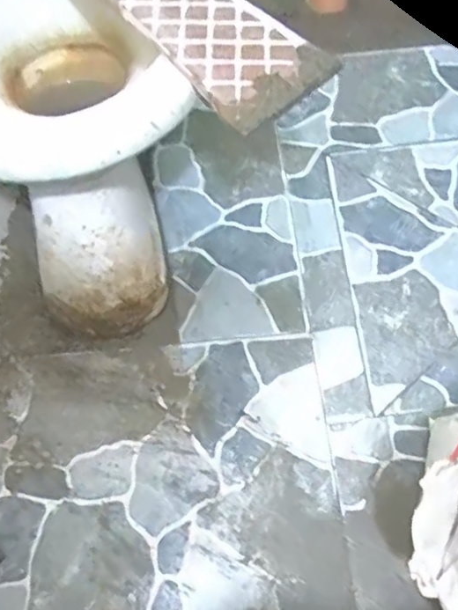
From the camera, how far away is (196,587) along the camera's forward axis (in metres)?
0.558

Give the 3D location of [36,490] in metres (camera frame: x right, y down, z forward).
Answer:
(-0.192, 0.185, 0.588)

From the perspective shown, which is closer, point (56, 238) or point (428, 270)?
point (56, 238)

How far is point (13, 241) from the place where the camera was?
718 mm

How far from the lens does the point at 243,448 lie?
0.614 meters

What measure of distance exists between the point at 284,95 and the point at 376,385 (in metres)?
0.332

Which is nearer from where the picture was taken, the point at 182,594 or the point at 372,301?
the point at 182,594

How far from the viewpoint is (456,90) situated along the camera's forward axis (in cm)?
80.3

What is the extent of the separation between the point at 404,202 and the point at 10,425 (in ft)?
1.731

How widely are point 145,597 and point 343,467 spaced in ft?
0.752

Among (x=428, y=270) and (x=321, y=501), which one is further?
(x=428, y=270)

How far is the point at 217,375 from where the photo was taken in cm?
64.7

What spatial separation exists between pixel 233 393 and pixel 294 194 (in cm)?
26.6

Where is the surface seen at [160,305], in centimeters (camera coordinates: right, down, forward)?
(-7.7, 0.0, 67.4)

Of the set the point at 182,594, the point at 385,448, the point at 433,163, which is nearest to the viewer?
the point at 182,594

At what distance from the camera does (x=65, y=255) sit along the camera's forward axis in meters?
0.572

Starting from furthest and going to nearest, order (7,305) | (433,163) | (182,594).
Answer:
1. (433,163)
2. (7,305)
3. (182,594)

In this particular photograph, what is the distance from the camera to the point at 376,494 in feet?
1.974

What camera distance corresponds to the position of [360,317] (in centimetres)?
67.8

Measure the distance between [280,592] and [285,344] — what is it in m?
0.250

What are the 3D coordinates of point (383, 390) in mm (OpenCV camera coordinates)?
(165, 92, 644)

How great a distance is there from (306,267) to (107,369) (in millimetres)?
257

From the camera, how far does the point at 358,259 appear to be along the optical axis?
711 mm
